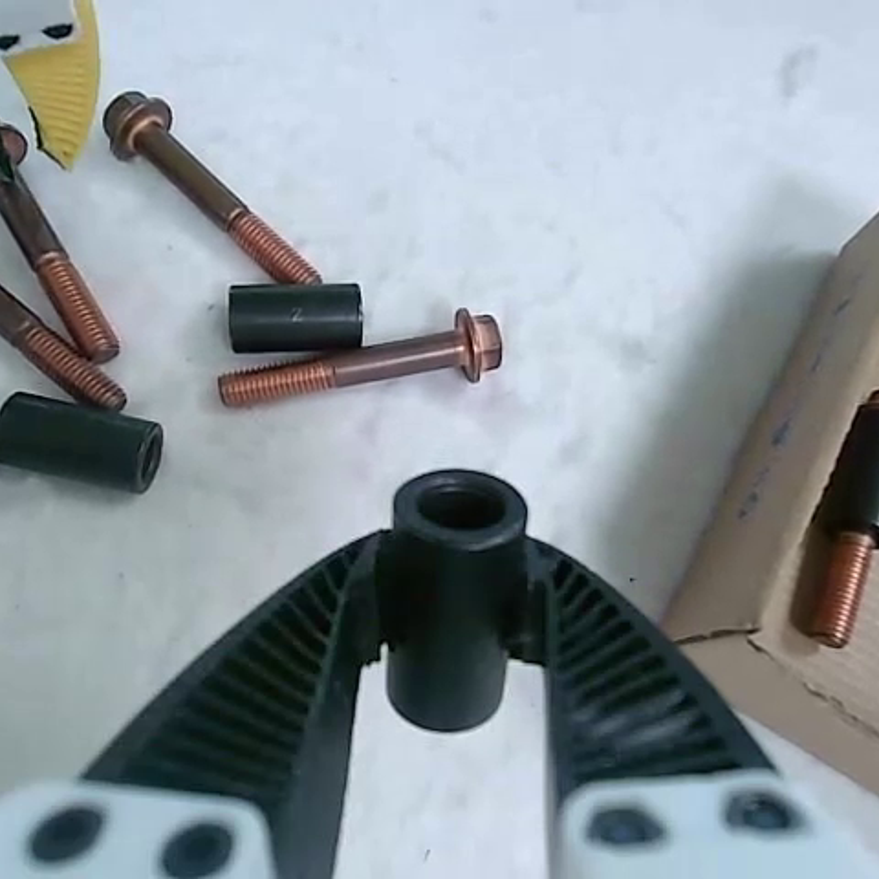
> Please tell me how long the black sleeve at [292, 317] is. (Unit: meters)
Estimated 0.032 meters.
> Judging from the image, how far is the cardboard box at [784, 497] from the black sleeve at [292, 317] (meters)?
Close to 0.124 meters.
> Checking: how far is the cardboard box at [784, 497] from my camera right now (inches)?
Approximately 7.3 inches.
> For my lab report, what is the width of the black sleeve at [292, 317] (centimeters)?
1.6 centimeters, roughly.
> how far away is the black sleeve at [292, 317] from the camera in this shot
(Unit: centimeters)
Depth: 20.4 centimeters.
